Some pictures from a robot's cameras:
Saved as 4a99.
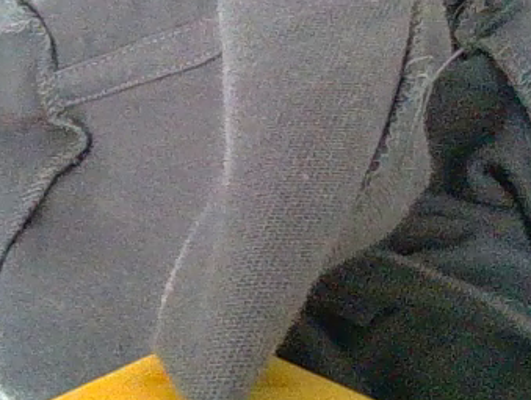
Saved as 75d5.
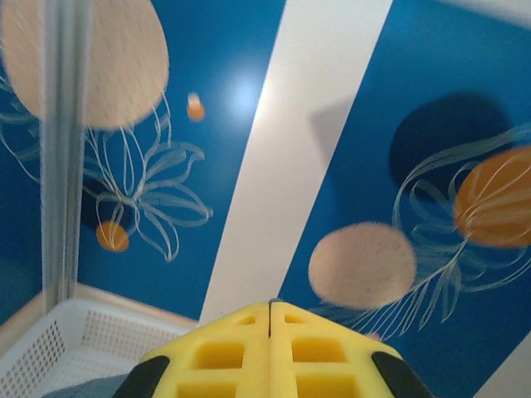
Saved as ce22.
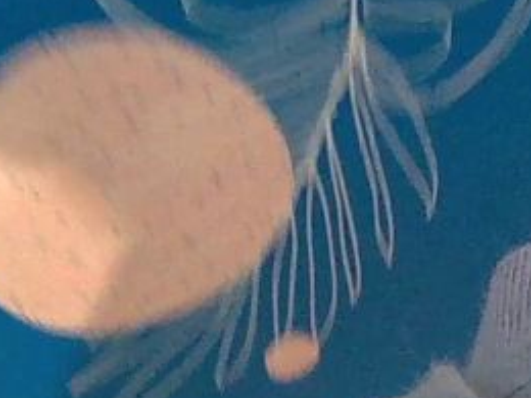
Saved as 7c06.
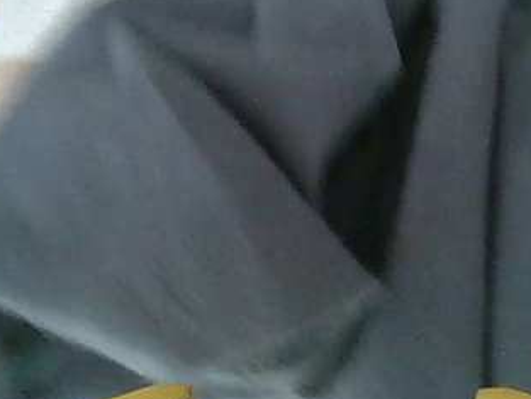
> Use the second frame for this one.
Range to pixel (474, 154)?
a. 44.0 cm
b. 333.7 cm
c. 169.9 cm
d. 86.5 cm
a
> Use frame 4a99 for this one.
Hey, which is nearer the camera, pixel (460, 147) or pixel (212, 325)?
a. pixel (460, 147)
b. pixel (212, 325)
b
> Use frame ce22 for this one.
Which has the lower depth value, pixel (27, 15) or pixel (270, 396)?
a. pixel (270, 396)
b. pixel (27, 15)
b
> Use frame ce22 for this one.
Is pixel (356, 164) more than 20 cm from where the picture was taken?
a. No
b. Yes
b
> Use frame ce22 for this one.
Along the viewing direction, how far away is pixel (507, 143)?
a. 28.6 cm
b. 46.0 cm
b
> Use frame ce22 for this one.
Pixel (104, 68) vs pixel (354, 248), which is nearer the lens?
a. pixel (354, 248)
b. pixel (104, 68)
b
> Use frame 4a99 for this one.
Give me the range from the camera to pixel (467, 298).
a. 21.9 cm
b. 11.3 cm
b
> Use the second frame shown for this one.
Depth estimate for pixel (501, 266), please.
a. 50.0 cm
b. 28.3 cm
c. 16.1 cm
a
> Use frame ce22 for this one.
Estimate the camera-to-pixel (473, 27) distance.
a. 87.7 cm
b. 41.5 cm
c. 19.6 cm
b
